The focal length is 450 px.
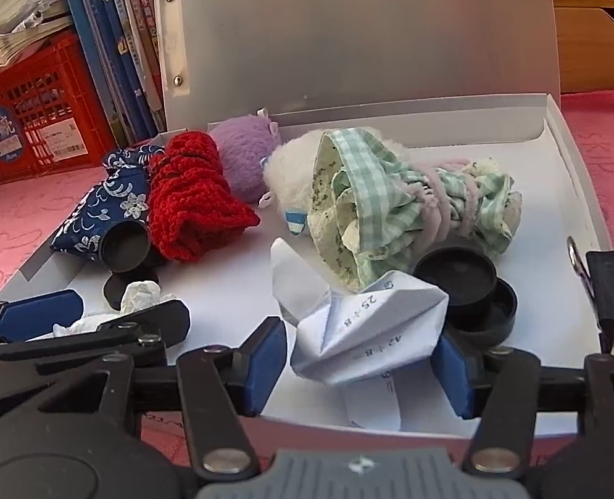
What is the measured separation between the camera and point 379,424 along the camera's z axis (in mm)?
133

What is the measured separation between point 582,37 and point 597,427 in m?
0.32

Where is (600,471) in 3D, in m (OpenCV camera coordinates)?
(0.038, 0.031, 0.047)

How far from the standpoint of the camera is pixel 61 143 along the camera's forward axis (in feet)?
1.45

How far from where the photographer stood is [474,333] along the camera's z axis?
0.519ft

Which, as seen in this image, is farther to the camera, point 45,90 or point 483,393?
point 45,90

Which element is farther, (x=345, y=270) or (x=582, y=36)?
(x=582, y=36)

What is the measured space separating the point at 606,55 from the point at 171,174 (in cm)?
31.3

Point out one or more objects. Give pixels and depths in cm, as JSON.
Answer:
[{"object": "black binder clip", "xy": [612, 282], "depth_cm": 12.6}, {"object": "folded white paper", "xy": [368, 332], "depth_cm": 13.3}, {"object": "open grey file box", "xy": [578, 171], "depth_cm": 17.8}]

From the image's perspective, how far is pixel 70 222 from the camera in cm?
26.0

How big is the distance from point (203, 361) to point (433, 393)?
9.2 cm

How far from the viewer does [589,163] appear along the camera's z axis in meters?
0.24

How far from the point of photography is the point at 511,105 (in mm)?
253

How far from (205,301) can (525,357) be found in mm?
168

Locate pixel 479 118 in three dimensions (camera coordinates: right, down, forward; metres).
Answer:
(0.106, -0.081, 0.262)

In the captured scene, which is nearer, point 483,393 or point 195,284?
point 483,393

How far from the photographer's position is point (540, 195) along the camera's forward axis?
0.702 ft

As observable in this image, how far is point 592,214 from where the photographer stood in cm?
15.5
